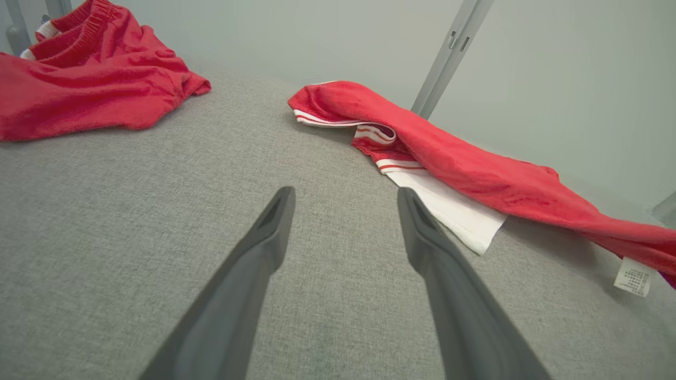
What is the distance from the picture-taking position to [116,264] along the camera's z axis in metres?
0.150

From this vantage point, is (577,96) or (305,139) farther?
(577,96)

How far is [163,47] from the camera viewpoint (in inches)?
11.31

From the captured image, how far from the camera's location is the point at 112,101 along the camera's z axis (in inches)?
8.78

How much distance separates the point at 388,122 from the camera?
0.278 m

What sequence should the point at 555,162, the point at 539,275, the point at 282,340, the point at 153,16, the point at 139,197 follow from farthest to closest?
the point at 555,162, the point at 153,16, the point at 539,275, the point at 139,197, the point at 282,340

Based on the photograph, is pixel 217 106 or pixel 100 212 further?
pixel 217 106

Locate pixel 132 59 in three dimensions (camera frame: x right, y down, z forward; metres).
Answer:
(-0.202, -0.121, 0.245)

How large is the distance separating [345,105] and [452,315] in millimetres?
258

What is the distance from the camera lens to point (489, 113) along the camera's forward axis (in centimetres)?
74.9

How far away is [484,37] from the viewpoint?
25.00 inches

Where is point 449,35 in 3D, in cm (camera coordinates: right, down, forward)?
(27.7, -36.7, 63.2)

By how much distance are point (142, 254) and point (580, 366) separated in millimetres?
321

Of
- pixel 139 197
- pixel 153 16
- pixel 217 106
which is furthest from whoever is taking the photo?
pixel 153 16

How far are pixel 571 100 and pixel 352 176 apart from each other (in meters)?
0.817

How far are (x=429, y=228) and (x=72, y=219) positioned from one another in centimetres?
21.6

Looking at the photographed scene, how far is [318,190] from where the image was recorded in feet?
0.772

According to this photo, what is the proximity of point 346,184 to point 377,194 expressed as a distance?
0.104 ft

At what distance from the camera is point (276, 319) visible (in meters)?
0.155

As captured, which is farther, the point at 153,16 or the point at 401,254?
the point at 153,16

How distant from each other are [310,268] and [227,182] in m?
0.100

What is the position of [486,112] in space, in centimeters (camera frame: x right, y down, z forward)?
(43.2, -20.7, 74.8)

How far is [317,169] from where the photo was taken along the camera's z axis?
25.6cm
